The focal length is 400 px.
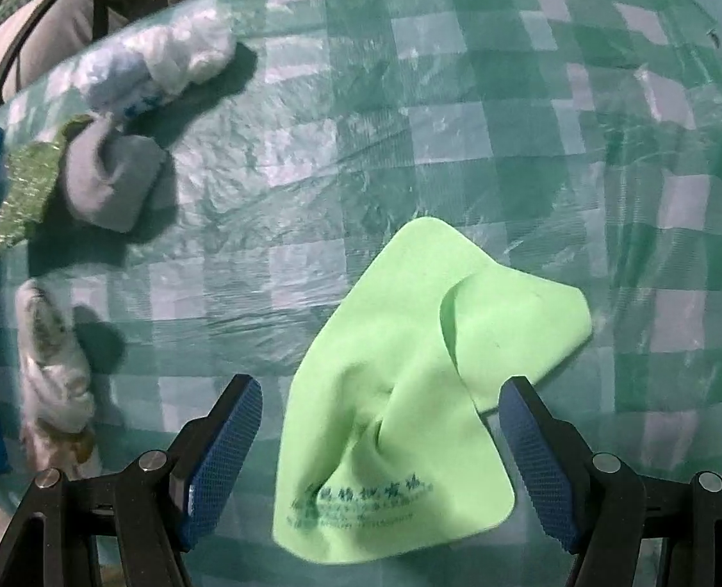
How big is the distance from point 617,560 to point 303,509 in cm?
13.9

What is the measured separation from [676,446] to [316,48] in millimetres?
278

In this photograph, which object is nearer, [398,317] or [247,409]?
[247,409]

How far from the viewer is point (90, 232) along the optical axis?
0.20 meters

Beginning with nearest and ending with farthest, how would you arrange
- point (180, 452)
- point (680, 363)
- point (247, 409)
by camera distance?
point (180, 452), point (247, 409), point (680, 363)

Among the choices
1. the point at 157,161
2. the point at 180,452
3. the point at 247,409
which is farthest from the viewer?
the point at 157,161

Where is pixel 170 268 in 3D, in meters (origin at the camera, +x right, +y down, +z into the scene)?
(-0.098, -0.012, 0.187)

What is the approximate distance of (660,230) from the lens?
145mm

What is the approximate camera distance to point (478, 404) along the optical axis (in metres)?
0.15

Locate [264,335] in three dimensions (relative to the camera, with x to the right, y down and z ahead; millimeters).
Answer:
(-44, 19, 177)

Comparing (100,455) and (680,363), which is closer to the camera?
(680,363)

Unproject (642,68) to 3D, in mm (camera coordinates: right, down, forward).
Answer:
(152, -122, 148)

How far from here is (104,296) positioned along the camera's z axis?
19.4 cm

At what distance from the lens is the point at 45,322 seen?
15.5 cm

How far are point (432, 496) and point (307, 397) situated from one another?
0.231 ft

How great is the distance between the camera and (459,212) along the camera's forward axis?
6.47 inches

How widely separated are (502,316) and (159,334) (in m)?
0.17

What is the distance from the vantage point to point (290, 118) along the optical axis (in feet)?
0.59

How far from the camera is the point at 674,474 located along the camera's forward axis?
137 millimetres

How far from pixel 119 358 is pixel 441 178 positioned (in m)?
0.19

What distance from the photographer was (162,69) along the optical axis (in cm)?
16.2

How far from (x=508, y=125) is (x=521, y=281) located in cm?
7.3

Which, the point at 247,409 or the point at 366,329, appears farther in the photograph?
the point at 366,329
